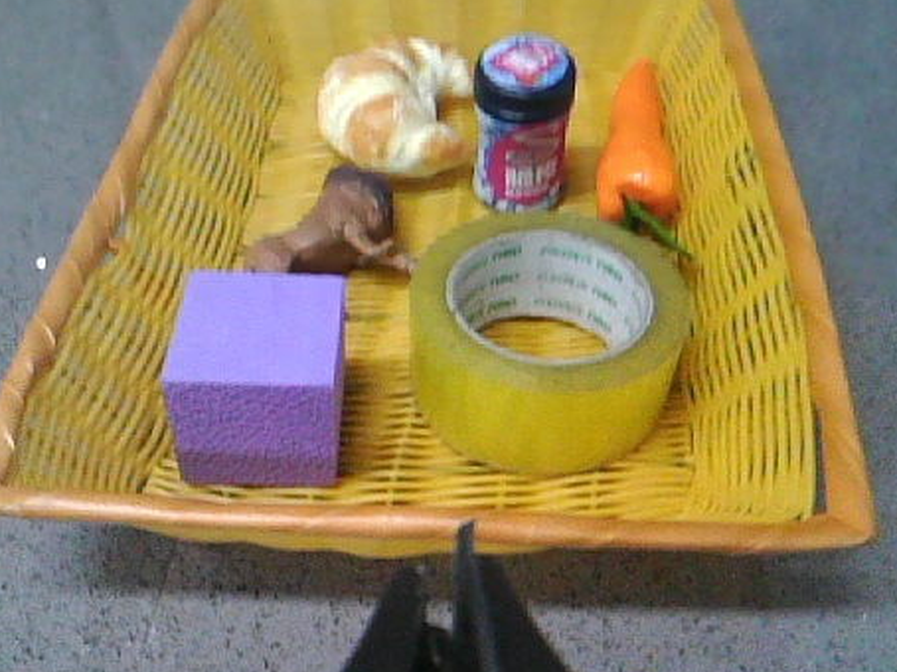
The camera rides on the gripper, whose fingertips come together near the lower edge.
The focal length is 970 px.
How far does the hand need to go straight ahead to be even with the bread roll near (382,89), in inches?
16.4
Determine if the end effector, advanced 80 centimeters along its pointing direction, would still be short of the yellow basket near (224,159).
no
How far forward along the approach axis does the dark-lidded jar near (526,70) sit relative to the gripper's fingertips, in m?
0.374
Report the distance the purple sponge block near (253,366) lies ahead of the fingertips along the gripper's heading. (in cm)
21.7
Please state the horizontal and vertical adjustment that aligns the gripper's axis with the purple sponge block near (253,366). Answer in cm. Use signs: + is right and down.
[-6.6, 4.5]
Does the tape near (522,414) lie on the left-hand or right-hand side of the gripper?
right
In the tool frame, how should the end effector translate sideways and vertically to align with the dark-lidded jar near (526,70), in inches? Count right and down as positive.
[1.5, -1.7]
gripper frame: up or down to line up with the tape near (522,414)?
down
